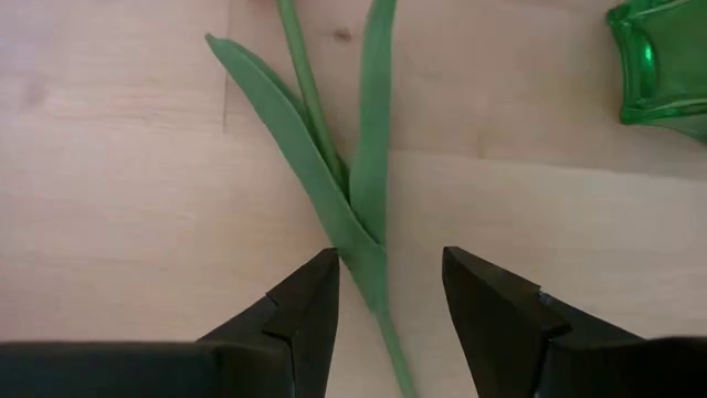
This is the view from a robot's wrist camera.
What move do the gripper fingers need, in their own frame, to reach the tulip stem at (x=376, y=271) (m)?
Relative to the jaws and in their own frame, the tulip stem at (x=376, y=271) is 0.004 m to the left, 0.007 m down and 0.008 m forward.

